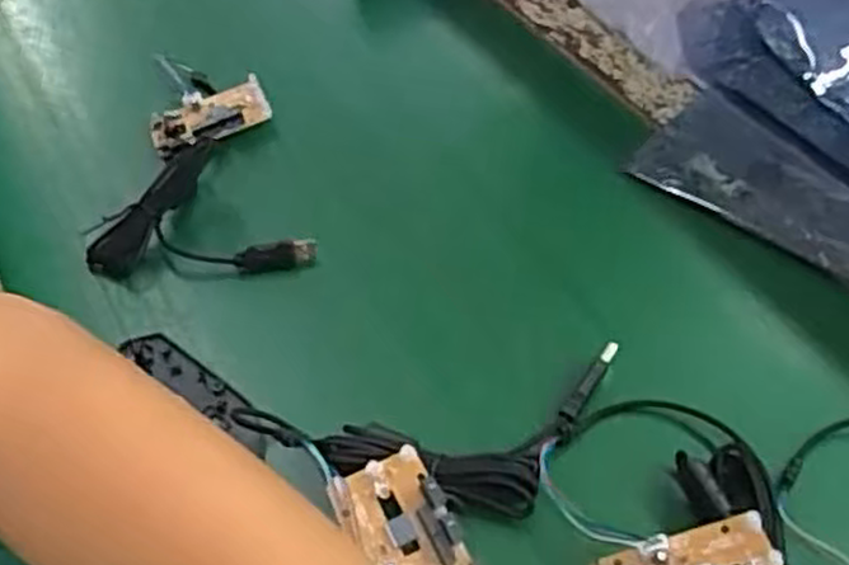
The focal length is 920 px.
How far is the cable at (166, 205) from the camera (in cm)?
53.6
